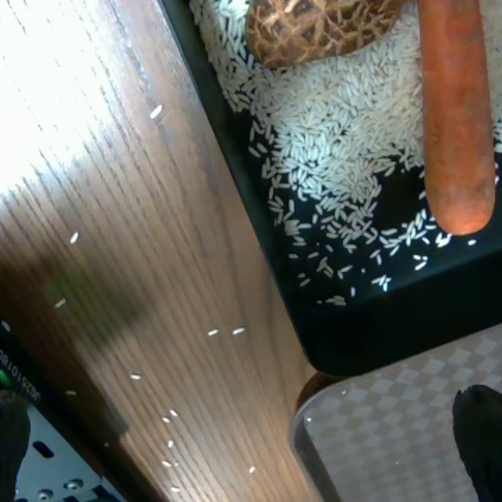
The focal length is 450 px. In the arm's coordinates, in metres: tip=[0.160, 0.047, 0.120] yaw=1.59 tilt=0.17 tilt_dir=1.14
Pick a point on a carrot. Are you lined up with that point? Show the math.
Carrot: at (459, 168)
Where the gripper would land: (196, 180)
Error right in the image ≈ 0.107 m
Error up in the image ≈ 0.013 m
Image right, in the arm's axes = (cos(yaw), sin(yaw)) = (cos(1.59), sin(1.59)) = (-0.019, 1.000)
Image up, in the arm's axes = (-sin(yaw), cos(yaw)) = (-1.000, -0.019)
Move = error right × image right + error up × image up = 0.107 × (-0.019, 1.000) + 0.013 × (-1.000, -0.019) = (-0.015, 0.107) m
New position = tip + move = (0.160, 0.047) + (-0.015, 0.107) = (0.145, 0.154) m
Length of the move = √((-0.015)² + 0.107²) = 0.108 m
Lined up (within 0.02 m)? 0.108 ≥ 0.02, so no
